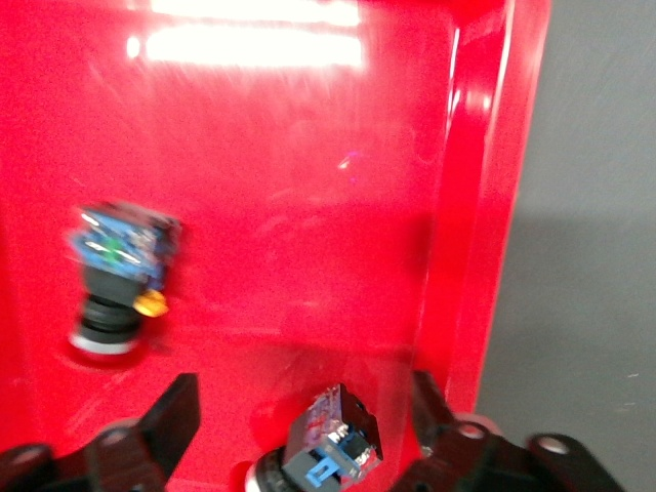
At what distance from the camera does the point at (x=551, y=65) appear?
Answer: Roughly 16.4 centimeters.
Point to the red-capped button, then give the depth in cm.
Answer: Not in the image.
Depth estimate for the red tray at (x=309, y=154), please.
Answer: Roughly 18.1 centimeters.
